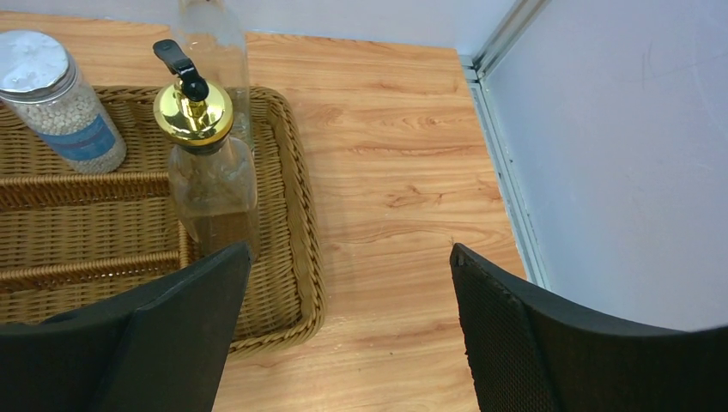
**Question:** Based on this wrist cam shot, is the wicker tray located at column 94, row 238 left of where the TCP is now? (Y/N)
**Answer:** Y.

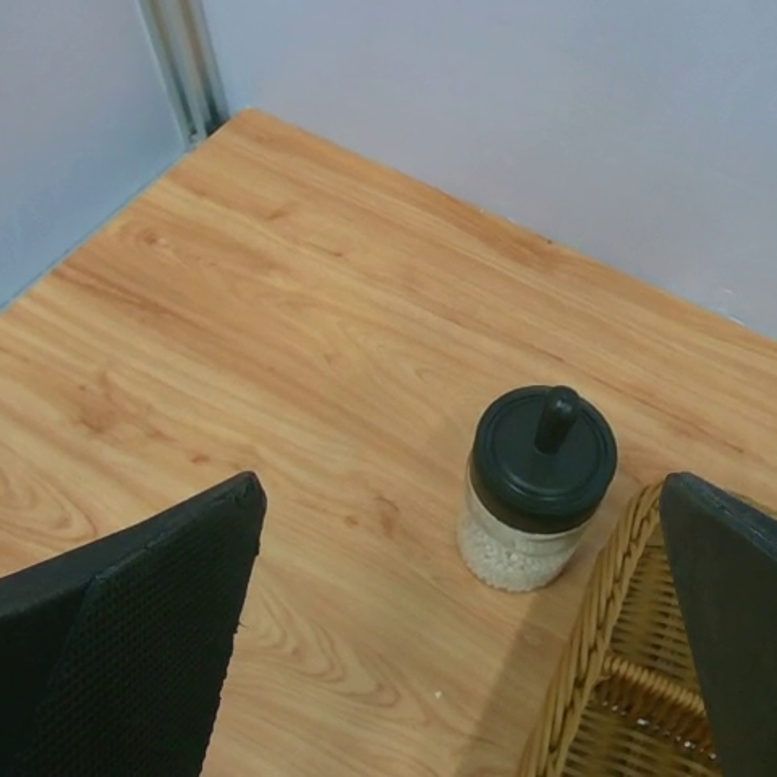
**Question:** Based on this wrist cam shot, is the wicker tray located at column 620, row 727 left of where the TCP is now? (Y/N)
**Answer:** N.

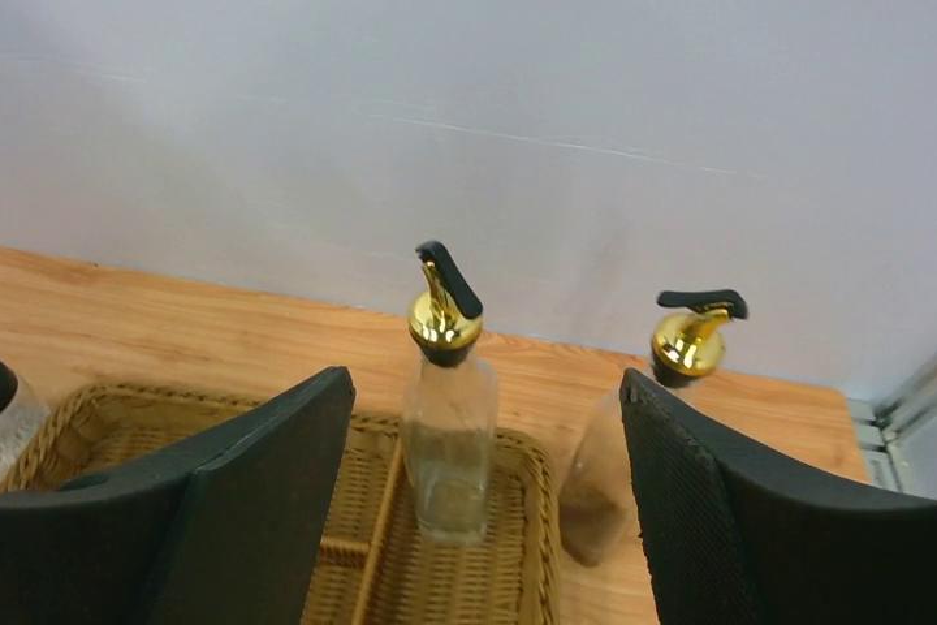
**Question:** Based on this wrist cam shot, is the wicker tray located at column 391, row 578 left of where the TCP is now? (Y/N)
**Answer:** Y.

